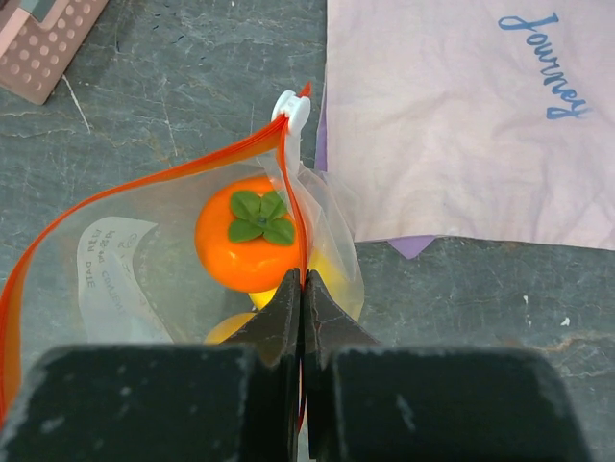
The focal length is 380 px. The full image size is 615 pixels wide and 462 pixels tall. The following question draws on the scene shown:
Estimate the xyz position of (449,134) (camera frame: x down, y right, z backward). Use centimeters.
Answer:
(-9.7, 14.1, -37.2)

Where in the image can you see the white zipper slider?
(291, 111)

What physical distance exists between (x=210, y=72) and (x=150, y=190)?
13.4 centimetres

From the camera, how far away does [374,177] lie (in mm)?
372

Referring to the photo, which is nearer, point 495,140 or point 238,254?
point 238,254

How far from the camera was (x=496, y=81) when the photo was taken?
1.201ft

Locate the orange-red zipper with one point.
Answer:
[144, 183]

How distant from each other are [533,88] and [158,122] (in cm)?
37.5

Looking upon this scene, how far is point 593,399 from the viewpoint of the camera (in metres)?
0.371

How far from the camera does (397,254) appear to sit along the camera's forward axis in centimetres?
37.3

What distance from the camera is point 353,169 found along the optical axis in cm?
37.3

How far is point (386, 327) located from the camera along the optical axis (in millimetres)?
366

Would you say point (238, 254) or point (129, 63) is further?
point (129, 63)

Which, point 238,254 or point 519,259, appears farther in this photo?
point 519,259

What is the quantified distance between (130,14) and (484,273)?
447mm

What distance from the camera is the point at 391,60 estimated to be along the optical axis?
0.370m

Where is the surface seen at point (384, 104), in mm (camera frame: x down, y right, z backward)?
(-127, 77, -372)

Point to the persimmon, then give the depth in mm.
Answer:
[250,231], 232 mm

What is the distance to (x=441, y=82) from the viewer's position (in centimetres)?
36.6

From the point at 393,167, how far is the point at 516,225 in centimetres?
13.6
